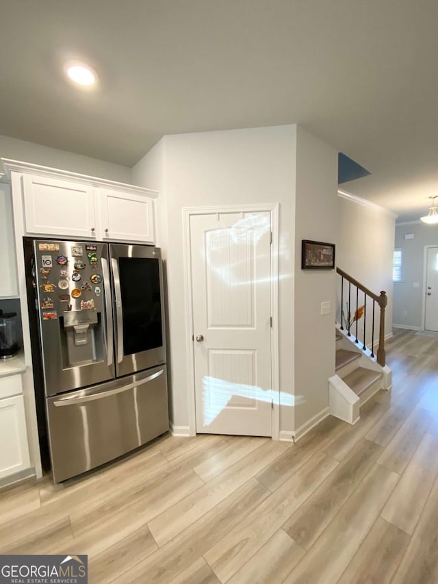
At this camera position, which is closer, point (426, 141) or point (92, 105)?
point (92, 105)

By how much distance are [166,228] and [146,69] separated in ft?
3.44

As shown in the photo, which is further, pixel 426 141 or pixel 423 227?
pixel 423 227

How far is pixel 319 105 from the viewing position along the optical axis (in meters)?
1.77

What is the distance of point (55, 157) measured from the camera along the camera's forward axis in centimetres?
233

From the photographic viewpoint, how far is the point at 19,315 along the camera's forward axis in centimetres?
214

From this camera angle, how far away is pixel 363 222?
4320 millimetres

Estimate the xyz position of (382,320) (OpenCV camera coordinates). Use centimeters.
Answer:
(225, 39, 331)

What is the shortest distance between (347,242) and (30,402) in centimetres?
447

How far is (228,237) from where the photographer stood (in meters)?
2.11

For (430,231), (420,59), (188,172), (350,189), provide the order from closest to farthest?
1. (420,59)
2. (188,172)
3. (350,189)
4. (430,231)

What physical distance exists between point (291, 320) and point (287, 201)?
1.02 metres

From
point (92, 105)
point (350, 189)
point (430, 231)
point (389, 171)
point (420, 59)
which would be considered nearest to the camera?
point (420, 59)

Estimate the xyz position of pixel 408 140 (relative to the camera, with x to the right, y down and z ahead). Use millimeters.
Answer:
(1782, -1425, 2270)

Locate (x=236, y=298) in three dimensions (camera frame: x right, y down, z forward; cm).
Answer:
(16, 6, 216)

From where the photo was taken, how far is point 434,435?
2.27m

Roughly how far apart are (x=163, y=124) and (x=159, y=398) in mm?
2354

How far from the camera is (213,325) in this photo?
2.20 m

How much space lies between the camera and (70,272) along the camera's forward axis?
1.71 meters

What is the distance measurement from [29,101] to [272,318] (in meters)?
2.42

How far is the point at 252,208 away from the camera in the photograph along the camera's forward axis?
6.75 ft

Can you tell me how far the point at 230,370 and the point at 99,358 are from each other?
1115mm
